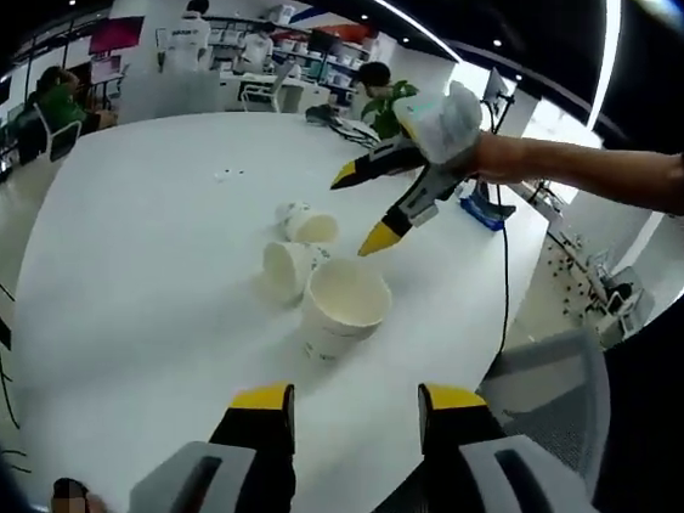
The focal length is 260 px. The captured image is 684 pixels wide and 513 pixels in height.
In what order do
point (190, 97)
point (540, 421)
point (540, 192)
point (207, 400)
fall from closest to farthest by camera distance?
point (207, 400)
point (540, 421)
point (190, 97)
point (540, 192)

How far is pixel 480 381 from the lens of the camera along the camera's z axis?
300 millimetres

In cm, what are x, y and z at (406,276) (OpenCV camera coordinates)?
(10.9, 3.4, 42.5)

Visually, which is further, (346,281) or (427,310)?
(427,310)

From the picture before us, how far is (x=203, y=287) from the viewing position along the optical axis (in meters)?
0.290

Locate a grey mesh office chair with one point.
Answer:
[555,381]

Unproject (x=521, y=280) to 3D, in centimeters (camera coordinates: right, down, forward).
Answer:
(48.1, 6.0, 56.4)

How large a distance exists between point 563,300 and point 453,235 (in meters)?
3.137

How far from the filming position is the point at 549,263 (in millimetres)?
3067

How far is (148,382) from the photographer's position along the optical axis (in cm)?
18.1

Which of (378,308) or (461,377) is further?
(461,377)

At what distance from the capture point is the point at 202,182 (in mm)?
455

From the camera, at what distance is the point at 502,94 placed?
5.219 feet

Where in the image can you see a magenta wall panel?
(118, 32)

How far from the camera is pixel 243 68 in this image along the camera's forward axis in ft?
9.199

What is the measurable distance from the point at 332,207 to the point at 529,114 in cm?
589.5

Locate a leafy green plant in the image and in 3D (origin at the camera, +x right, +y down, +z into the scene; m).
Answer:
(397, 92), at (0.177, -0.541, 0.709)

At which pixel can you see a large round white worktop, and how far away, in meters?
(140, 254), 0.286 meters

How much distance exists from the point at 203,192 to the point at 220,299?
255 mm

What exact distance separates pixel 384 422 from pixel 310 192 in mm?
453

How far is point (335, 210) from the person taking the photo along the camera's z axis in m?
0.512
